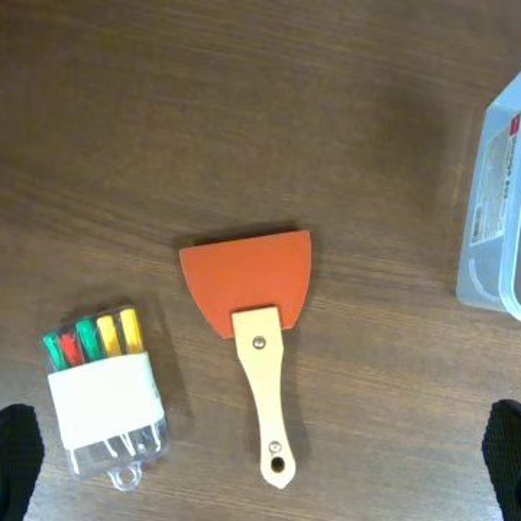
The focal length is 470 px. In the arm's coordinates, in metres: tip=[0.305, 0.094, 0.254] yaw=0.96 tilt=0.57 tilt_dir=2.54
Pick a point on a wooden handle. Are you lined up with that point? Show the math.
Wooden handle: pixel (256, 324)
Going straight down, the gripper lands at: (267, 347)
Error right in the picture ≈ -0.009 m
Error up in the picture ≈ 0.016 m
Picture right, in the arm's axes = (cos(yaw), sin(yaw)) = (cos(0.96), sin(0.96)) = (0.574, 0.819)
Picture up, in the arm's axes = (-sin(yaw), cos(yaw)) = (-0.819, 0.574)
Move = error right × picture right + error up × picture up = -0.009 × (0.574, 0.819) + 0.016 × (-0.819, 0.574) = (-0.018, 0.002) m
Target = tip + move = (0.305, 0.094) + (-0.018, 0.002) = (0.287, 0.096) m
Distance to move = √((-0.018)² + 0.002²) = 0.018 m
Lined up (within 0.02 m)? 0.018 < 0.02, so yes
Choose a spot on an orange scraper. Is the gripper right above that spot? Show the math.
Orange scraper: pixel (246, 275)
Going straight down, the gripper lands at: (267, 347)
Error right in the picture ≈ -0.016 m
Error up in the picture ≈ 0.052 m
Picture right, in the arm's axes = (cos(yaw), sin(yaw)) = (cos(0.96), sin(0.96)) = (0.574, 0.819)
Picture up, in the arm's axes = (-sin(yaw), cos(yaw)) = (-0.819, 0.574)
Move = error right × picture right + error up × picture up = -0.016 × (0.574, 0.819) + 0.052 × (-0.819, 0.574) = (-0.052, 0.017) m
Target = tip + move = (0.305, 0.094) + (-0.052, 0.017) = (0.253, 0.111) m
Distance to move = √((-0.052)² + 0.017²) = 0.055 m
Lined up (within 0.02 m)? 0.055 ≥ 0.02, so no
